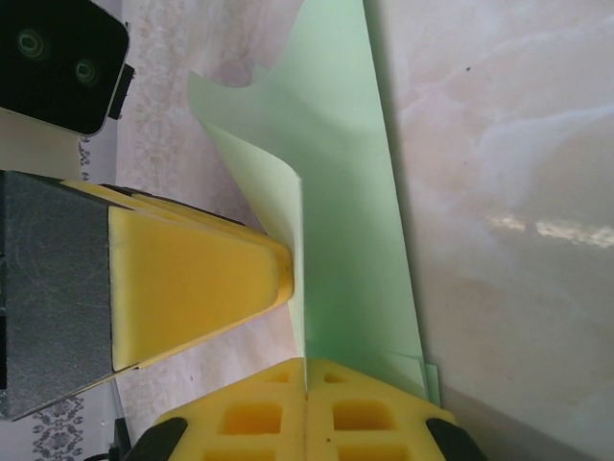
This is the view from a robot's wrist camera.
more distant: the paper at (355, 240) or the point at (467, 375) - the paper at (355, 240)
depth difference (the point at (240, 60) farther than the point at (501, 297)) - 9.8 cm
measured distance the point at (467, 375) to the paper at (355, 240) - 3.9 cm
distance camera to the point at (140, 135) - 36.3 cm
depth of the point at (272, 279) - 9.1 cm
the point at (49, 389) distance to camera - 7.1 cm
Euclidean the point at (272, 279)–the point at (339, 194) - 2.8 cm
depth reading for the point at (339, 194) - 9.8 cm
